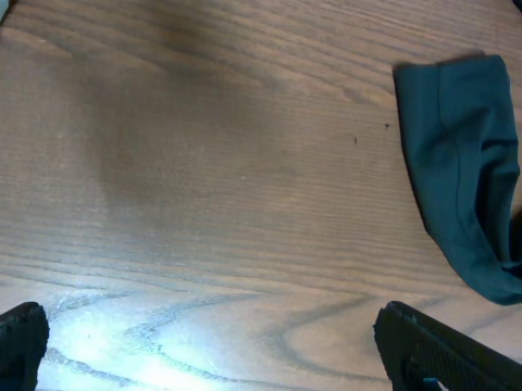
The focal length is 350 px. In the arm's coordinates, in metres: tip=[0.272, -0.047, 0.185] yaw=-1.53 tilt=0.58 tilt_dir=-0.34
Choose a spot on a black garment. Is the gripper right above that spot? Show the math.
Black garment: at (454, 93)
Spot straight below the gripper: (154, 254)
Offset right in the image ~ 0.292 m
Offset up in the image ~ 0.158 m
Image right, in the arm's axes = (cos(yaw), sin(yaw)) = (cos(-1.53), sin(-1.53)) = (0.041, -0.999)
Image up, in the arm's axes = (-sin(yaw), cos(yaw)) = (0.999, 0.041)
Move = offset right * image right + offset up * image up = 0.292 * (0.041, -0.999) + 0.158 * (0.999, 0.041) = (0.170, -0.285) m
Target = tip + move = (0.272, -0.047) + (0.170, -0.285) = (0.442, -0.332) m
Distance to move = sqrt(0.170**2 + (-0.285)**2) = 0.332 m
Lined up (within 0.02 m)? 0.332 >= 0.02, so no
